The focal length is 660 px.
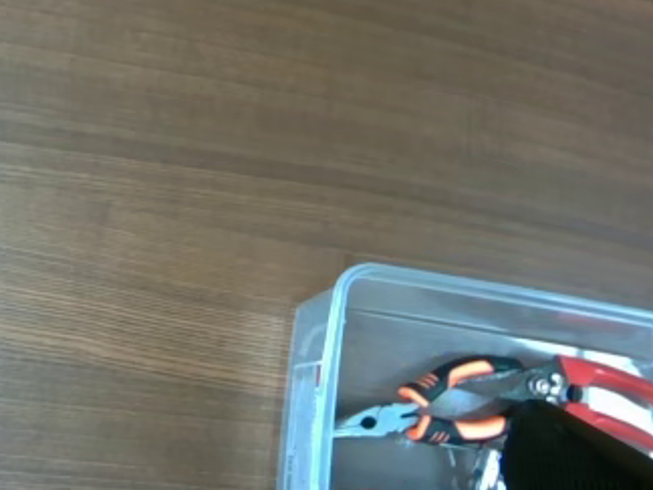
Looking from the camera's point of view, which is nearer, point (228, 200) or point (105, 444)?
point (105, 444)

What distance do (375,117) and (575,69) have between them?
187 millimetres

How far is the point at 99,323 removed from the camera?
1.284 ft

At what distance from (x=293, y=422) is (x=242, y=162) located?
173 millimetres

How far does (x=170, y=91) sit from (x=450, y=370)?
26.3cm

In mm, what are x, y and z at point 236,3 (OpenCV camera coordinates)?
(-66, -179, 469)

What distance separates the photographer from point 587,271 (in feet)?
1.747

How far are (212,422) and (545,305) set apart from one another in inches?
8.22

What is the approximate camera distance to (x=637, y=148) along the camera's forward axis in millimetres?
574

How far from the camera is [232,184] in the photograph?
441mm

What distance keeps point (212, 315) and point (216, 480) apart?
3.92 inches

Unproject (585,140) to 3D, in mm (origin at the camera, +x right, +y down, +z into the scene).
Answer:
(199, -84, 557)

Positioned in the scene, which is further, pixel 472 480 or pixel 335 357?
pixel 472 480

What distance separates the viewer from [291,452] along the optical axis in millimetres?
397

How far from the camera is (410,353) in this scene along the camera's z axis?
465 mm

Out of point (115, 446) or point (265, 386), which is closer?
point (115, 446)

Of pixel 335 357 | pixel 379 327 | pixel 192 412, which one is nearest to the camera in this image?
pixel 335 357

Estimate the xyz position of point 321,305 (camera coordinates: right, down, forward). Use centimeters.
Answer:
(-0.5, 3.2, 36.6)

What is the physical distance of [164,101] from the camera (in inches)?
17.09

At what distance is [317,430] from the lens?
1.103 feet

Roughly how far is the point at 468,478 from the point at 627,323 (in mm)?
141

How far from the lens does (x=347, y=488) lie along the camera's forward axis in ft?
1.419

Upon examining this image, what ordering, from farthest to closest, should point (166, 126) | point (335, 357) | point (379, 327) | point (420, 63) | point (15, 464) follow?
1. point (420, 63)
2. point (379, 327)
3. point (166, 126)
4. point (15, 464)
5. point (335, 357)
